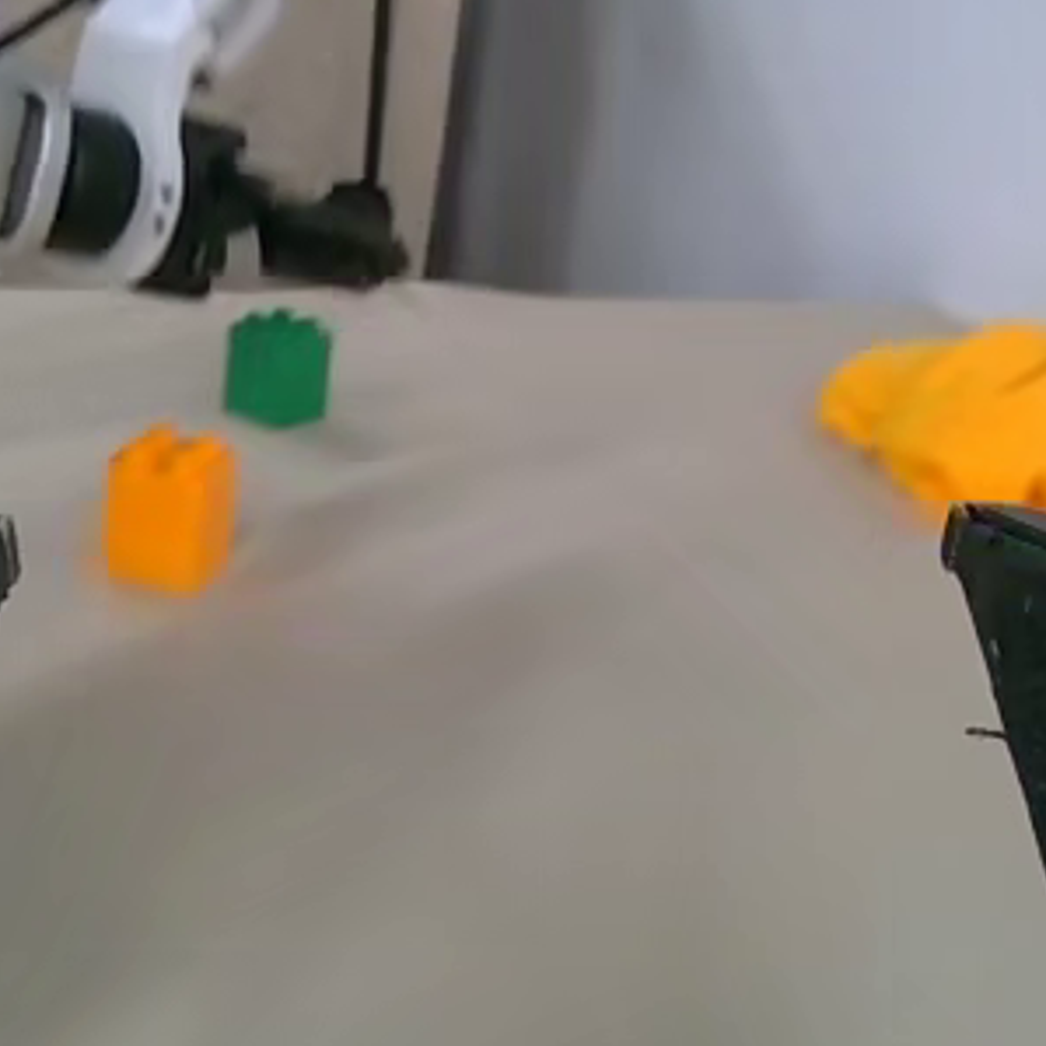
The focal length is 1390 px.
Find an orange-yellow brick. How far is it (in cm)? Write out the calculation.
Position in the image: (169, 512)
Edge pixels: (158, 590), (181, 435)
Size in the image = √((181 − 158)² + (590 − 435)²) = 157 px
True size ≈ 4.7 cm
Depth = focal length × true size ÷ size in the image = 1390 × 4.7 ÷ 157 = 41.6 cm
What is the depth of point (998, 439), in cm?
55.0
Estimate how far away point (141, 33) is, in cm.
44.1
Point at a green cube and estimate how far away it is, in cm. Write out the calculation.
Position in the image: (278, 348)
Edge pixels: (274, 424), (282, 312)
Size in the image = √((282 − 274)² + (424 − 312)²) = 112 px
True size ≈ 4.4 cm
Depth = focal length × true size ÷ size in the image = 1390 × 4.4 ÷ 112 = 54.6 cm
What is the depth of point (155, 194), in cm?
43.3
